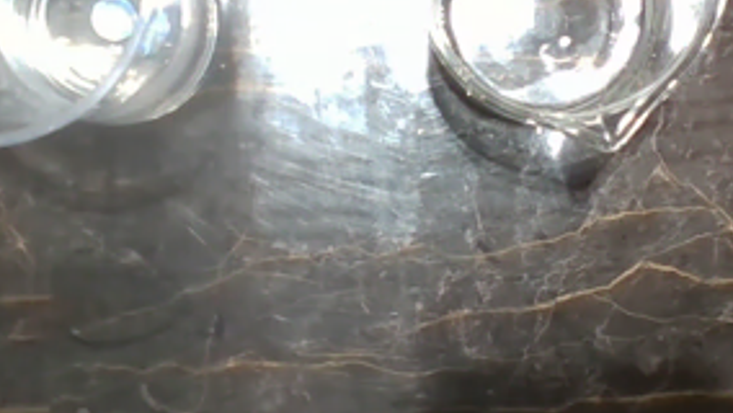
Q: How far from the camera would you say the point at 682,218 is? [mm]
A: About 419 millimeters
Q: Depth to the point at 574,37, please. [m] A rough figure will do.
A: About 0.41 meters
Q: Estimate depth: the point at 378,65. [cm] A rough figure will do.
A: About 42 centimeters
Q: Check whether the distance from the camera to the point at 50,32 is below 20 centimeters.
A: No
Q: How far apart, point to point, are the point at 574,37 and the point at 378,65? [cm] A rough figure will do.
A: About 7 centimeters
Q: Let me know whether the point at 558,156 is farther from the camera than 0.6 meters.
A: No
